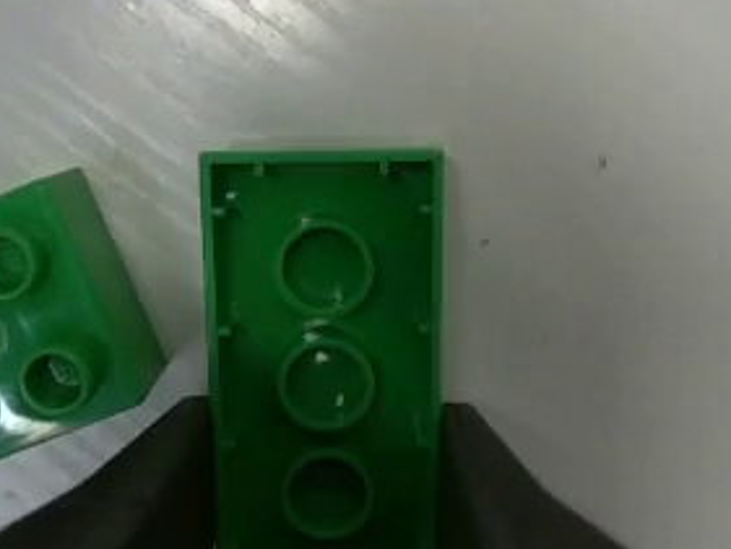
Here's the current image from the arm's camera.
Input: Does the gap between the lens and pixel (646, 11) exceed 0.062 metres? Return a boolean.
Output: True
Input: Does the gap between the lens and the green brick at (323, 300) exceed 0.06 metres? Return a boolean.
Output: True
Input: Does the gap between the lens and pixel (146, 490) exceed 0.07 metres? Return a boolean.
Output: True
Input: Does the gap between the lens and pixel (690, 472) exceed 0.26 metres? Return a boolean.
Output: False
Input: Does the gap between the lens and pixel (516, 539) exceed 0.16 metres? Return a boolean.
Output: False
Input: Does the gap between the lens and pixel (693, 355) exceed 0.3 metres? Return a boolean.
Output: False
